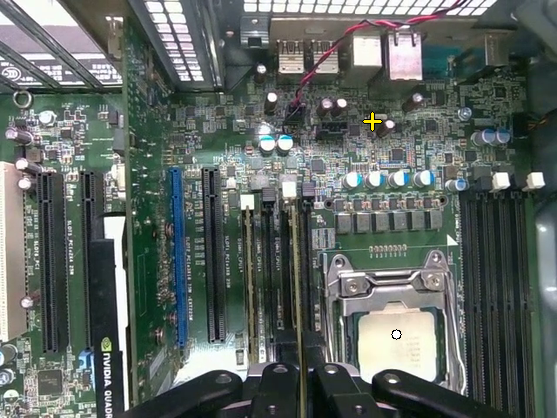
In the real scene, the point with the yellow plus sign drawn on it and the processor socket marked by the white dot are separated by 117 millimetres, point to point.
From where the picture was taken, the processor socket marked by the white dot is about 185 millimetres away.
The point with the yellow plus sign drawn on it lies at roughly 192 millimetres from the camera.
